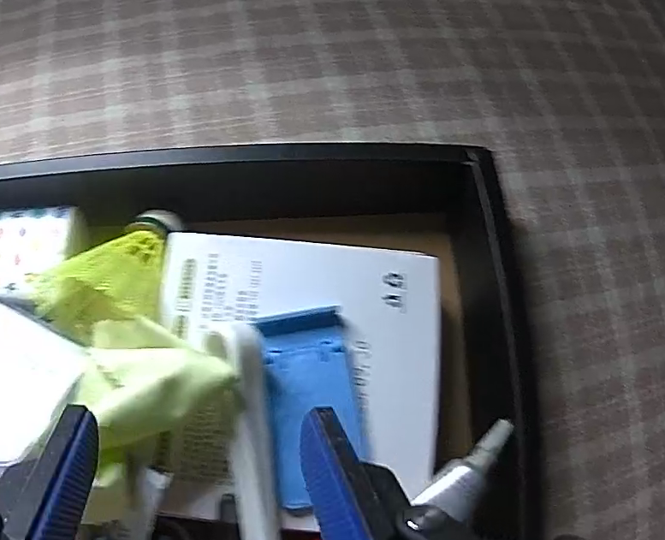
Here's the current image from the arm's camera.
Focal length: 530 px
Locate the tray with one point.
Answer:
x=496, y=259
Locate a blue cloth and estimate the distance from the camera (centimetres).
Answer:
I can't spot any blue cloth.
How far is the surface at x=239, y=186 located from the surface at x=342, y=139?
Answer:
About 7.9 centimetres, straight-line.
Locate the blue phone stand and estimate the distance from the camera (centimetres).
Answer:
x=312, y=388, 20.1 centimetres
